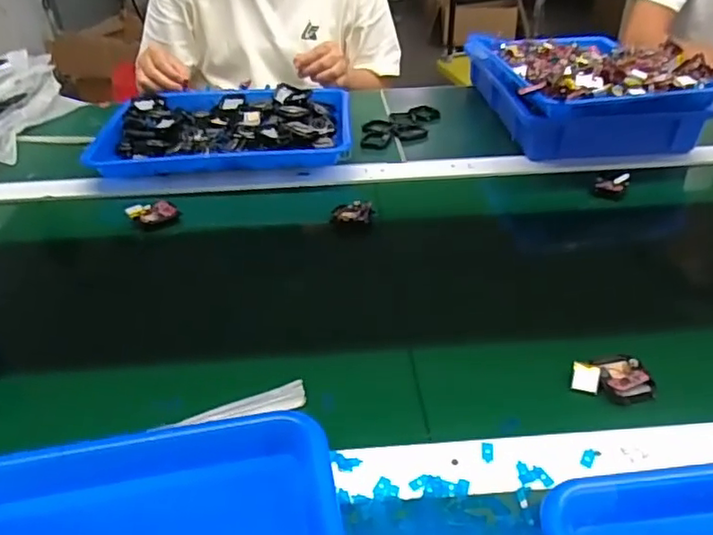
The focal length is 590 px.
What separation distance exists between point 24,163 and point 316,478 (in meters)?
0.635

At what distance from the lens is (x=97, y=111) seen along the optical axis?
0.918 meters

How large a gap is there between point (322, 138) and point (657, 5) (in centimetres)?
65.1

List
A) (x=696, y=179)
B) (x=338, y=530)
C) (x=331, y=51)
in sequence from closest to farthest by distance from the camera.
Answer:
(x=338, y=530)
(x=331, y=51)
(x=696, y=179)

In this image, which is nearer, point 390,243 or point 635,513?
point 635,513

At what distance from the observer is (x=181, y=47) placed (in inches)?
41.87

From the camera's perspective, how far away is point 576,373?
455mm

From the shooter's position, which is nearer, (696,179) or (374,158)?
(374,158)

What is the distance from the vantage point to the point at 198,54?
1.070 m

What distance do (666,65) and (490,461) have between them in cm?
58.4

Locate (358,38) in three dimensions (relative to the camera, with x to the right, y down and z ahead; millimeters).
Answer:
(4, -415, 1072)

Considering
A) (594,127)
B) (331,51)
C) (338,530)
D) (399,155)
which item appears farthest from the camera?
(331,51)

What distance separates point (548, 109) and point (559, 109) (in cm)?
1.3

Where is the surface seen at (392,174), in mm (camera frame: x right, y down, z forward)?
(45, -116, 742)

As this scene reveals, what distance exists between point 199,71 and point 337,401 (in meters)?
0.842

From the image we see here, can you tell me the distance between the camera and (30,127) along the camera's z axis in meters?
0.857

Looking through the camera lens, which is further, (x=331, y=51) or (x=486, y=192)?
(x=331, y=51)

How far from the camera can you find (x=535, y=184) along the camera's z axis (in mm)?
750

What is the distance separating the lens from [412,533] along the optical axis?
1.190 ft

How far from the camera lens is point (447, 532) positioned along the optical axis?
1.188 ft

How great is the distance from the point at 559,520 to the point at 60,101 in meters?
0.909

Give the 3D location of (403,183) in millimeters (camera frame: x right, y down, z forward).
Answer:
(59, -106, 746)

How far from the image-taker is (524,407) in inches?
17.30
